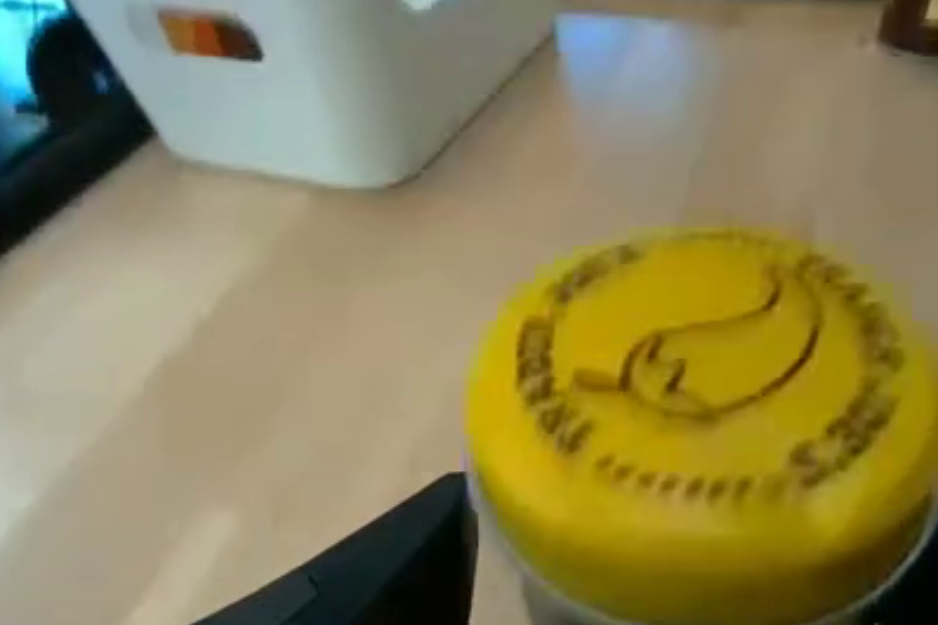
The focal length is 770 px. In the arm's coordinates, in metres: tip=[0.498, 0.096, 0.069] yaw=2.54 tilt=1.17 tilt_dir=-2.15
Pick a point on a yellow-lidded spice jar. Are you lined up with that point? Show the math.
Yellow-lidded spice jar: at (708, 454)
Spot straight below the gripper: (650, 508)
Gap right in the image ≈ 0.004 m
Gap up in the image ≈ -0.023 m (measured parallel to the ground, though from here the point appears above the landing spot)
Image right, in the arm's axes = (cos(yaw), sin(yaw)) = (cos(2.54), sin(2.54)) = (-0.824, 0.566)
Image up, in the arm's axes = (-sin(yaw), cos(yaw)) = (-0.566, -0.824)
Move = gap right × image right + gap up × image up = 0.004 × (-0.824, 0.566) + (-0.023) × (-0.566, -0.824) = (0.010, 0.021) m
New position = tip + move = (0.498, 0.096) + (0.010, 0.021) = (0.508, 0.117) m
Length of the move = √(0.010² + 0.021²) = 0.023 m
Lined up (within 0.02 m)? 0.023 ≥ 0.02, so no
